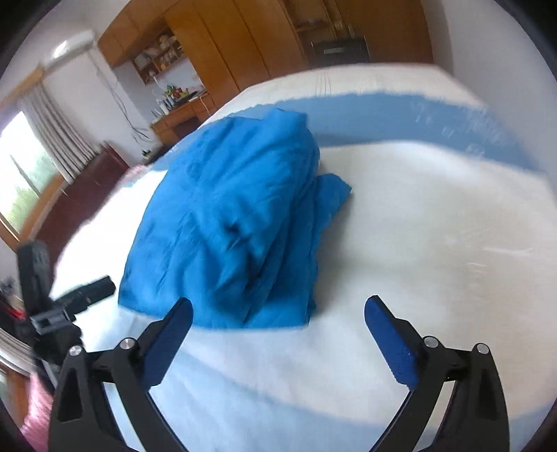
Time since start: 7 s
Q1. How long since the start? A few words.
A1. 7 seconds

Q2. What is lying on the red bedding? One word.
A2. Cloth (the bedding is white and blue)

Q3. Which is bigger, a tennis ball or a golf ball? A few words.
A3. A tennis ball

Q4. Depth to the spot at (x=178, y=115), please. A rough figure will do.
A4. 222 centimetres.

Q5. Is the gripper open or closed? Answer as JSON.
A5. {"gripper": "open"}

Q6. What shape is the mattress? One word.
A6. Rectangular

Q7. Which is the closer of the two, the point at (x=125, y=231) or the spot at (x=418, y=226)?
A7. The spot at (x=418, y=226).

